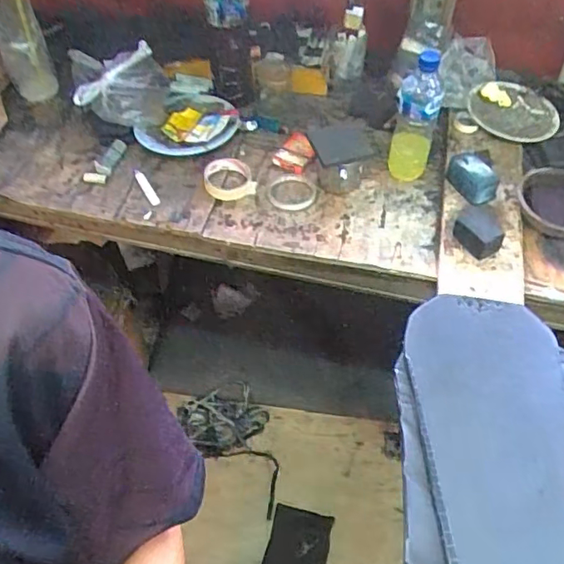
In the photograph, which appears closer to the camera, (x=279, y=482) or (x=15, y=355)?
(x=15, y=355)

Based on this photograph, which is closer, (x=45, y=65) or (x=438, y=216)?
(x=438, y=216)

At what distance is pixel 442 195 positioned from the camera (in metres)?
0.929

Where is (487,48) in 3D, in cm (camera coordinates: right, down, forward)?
(41.5, -47.2, 109.0)

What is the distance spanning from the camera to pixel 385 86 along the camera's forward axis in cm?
106.8

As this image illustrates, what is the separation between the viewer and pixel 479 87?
106.9cm

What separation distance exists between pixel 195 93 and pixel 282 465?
3.247 ft

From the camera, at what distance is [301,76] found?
1.068 m

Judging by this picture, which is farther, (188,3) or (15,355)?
(188,3)

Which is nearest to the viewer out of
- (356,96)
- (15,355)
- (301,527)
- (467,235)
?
(15,355)

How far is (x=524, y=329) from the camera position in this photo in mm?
734

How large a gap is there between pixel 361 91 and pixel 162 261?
0.851 metres

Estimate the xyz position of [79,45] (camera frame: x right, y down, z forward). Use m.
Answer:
(-0.451, -0.527, 1.201)

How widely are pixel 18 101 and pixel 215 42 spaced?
1.391ft

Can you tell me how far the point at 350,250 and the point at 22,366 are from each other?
27.00 inches

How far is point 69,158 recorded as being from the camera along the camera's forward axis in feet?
3.271

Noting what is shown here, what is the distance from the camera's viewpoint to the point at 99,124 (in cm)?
101.8

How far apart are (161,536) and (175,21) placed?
94.5 cm

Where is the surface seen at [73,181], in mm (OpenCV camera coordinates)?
(-374, -180, 967)

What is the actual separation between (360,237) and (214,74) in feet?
1.524

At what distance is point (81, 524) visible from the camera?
0.304m

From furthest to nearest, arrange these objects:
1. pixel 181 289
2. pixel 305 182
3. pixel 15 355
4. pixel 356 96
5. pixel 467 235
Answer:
pixel 181 289 > pixel 356 96 > pixel 305 182 > pixel 467 235 > pixel 15 355

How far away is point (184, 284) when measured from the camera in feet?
5.526
